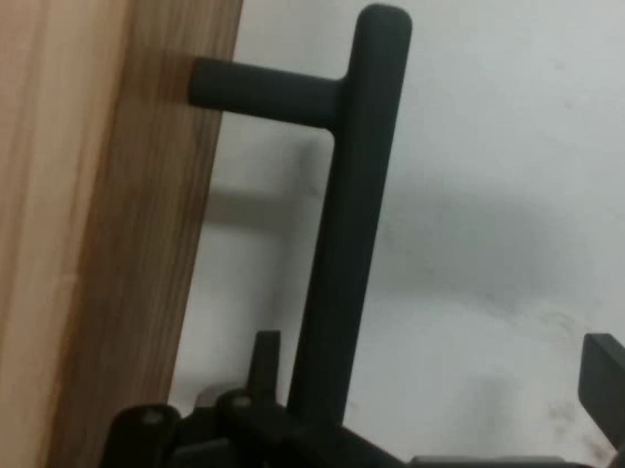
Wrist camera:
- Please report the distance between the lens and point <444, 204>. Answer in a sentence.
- Point <444, 204> appears at a camera distance of 25.1 centimetres.
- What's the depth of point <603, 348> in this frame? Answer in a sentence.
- In camera coordinates, point <603, 348> has a depth of 15.9 centimetres.
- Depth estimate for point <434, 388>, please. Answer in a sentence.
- Measured from the camera, point <434, 388> is 24.7 centimetres away.
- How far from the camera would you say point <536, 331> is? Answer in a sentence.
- The distance from the camera to point <536, 331> is 24.8 centimetres.
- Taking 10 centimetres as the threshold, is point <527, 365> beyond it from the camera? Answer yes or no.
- yes
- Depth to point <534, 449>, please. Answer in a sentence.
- Looking through the camera, point <534, 449> is about 24.6 centimetres away.
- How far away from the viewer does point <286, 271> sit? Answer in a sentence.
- The camera sees point <286, 271> at a depth of 25.0 centimetres.
